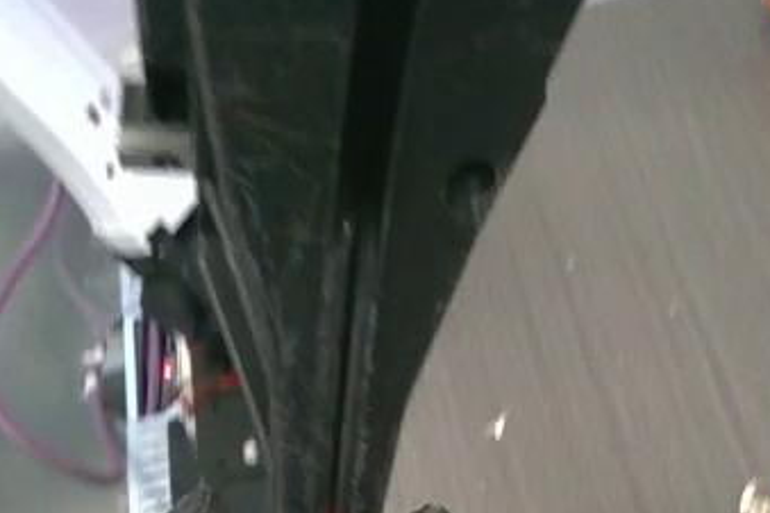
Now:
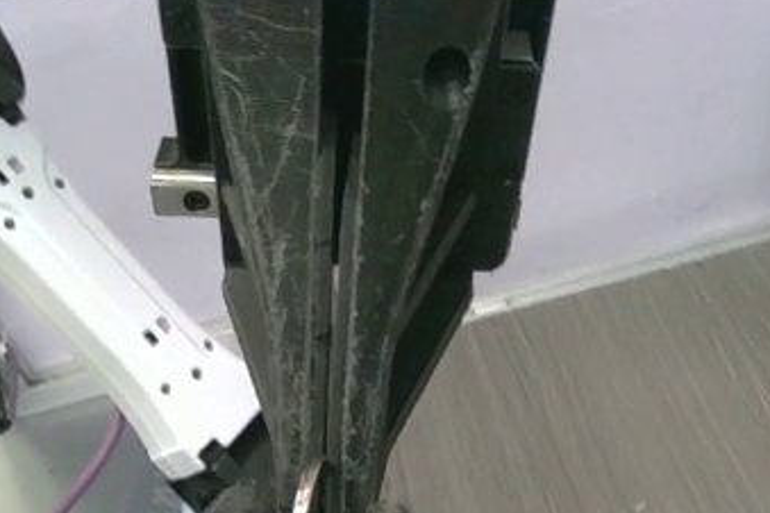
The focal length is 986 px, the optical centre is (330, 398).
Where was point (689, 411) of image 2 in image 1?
[625, 162]
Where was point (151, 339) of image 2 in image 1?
[93, 117]
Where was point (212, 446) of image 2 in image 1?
[159, 231]
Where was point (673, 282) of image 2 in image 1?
[620, 12]
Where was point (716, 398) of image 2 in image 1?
[653, 148]
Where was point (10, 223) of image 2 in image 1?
out of view
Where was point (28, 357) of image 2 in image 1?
out of view
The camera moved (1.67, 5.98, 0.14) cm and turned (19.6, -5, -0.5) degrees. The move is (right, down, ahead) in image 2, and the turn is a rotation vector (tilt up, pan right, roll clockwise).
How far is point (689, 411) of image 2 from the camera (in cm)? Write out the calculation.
Match in image 1: (625, 162)
Lens distortion: small
Corrected for the turn = (625, 162) rotated by (-19.6, 5, 0.5) degrees = (715, 505)
Shift in y = 505 - 411 = 94 px
Pixels from centre = 505 - 398 = 107 px
Depth = (focal length × move down - pixels from centre × move ahead) / shift = (986 × 5.98 - 107 × 0.14) / 94 = (5896.28 - 14.98) / 94 = 5881.3 / 94 = 62.6 cm
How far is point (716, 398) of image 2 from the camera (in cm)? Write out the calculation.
Match in image 1: (653, 148)
Lens distortion: small
Corrected for the turn = (653, 148) rotated by (-19.6, 5, 0.5) degrees = (743, 492)
Shift in y = 492 - 398 = 94 px
Pixels from centre = 492 - 398 = 94 px
Depth = (focal length × move down - pixels from centre × move ahead) / shift = (986 × 5.98 - 94 × 0.14) / 94 = (5896.28 - 13.16) / 94 = 5883.12 / 94 = 62.6 cm
